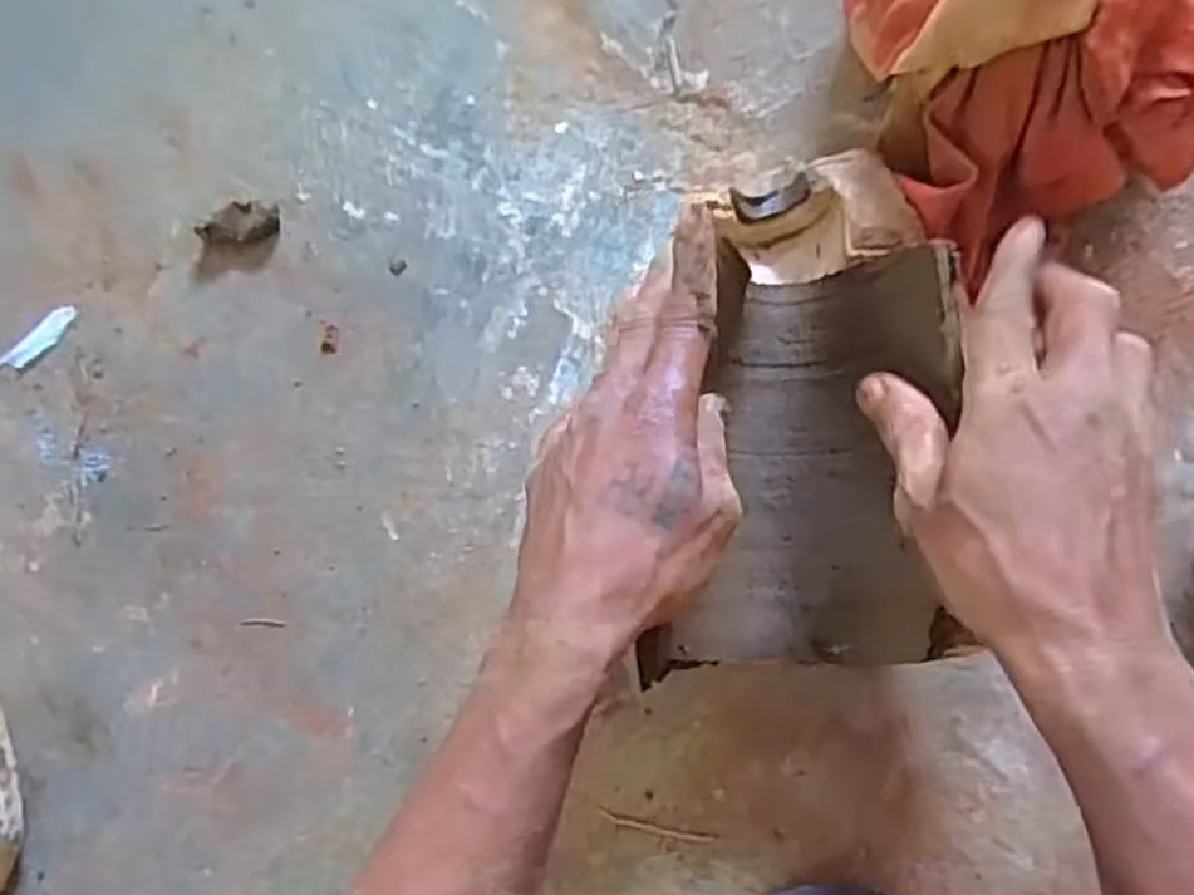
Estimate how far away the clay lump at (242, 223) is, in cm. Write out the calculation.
Opposite edges: (194, 228), (280, 228)
True size: about 4.9 cm
Size in the image = 280 - 194 = 86 px
Focal length: about 960 px
Depth = focal length * true size / size in the image = 960 * 4.9 / 86 = 54.7 cm
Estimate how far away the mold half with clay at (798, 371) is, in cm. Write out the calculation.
Opposite edges: (825, 156), (842, 666)
True size: about 23.1 cm
Size in the image = sqrt((842 - 825)^2 + (666 - 156)^2) = 510 px
Depth = focal length * true size / size in the image = 960 * 23.1 / 510 = 43.5 cm
